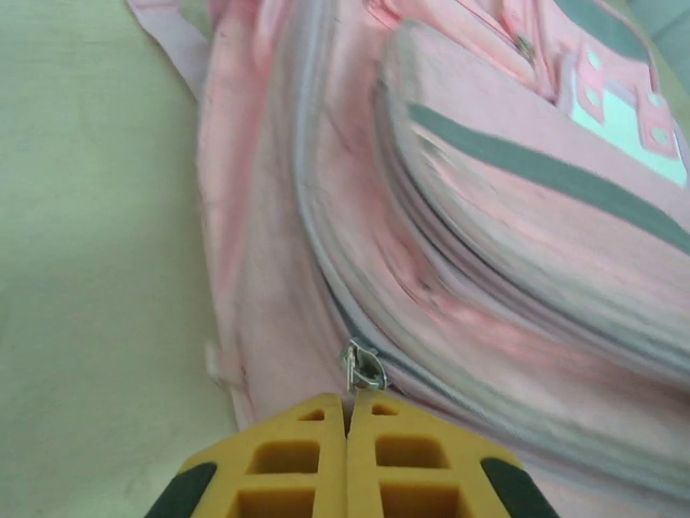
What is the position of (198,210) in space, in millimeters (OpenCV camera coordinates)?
(-66, -22, 197)

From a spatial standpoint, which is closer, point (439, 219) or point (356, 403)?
point (356, 403)

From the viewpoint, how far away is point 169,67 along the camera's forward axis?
221 mm

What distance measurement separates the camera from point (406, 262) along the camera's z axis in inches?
4.36

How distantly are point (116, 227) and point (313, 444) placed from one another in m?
0.146

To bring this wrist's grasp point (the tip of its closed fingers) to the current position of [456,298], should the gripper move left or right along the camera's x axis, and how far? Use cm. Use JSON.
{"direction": "right", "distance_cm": 2.7}

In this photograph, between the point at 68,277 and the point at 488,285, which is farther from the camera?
the point at 68,277

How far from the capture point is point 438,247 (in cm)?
10.7

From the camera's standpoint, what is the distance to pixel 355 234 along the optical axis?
0.115m

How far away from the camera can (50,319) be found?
15.4 cm

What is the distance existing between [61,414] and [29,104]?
0.435ft

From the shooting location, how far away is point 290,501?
2.36 inches

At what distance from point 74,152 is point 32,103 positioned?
0.029 m

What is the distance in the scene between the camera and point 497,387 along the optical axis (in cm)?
10.4

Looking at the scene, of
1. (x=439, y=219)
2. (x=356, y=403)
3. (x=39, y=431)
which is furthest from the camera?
(x=39, y=431)

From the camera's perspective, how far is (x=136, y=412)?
155 mm

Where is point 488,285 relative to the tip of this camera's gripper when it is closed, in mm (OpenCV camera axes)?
(35, -28, 13)

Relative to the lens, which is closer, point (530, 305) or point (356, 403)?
point (356, 403)

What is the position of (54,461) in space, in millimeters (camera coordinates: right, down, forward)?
(-95, 67, 139)

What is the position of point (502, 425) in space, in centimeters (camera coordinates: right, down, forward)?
(4.0, 4.1, 10.4)

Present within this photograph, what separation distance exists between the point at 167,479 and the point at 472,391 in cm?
11.6

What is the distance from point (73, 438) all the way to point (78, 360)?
0.087 ft

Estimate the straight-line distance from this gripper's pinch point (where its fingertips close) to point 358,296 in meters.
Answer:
0.030

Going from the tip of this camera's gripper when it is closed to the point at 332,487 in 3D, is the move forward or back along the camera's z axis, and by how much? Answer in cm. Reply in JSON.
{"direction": "back", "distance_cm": 3.5}

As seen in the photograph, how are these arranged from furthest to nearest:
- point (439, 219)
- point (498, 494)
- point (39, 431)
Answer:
point (39, 431), point (439, 219), point (498, 494)

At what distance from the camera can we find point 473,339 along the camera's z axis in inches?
4.25

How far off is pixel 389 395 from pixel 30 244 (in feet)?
0.500
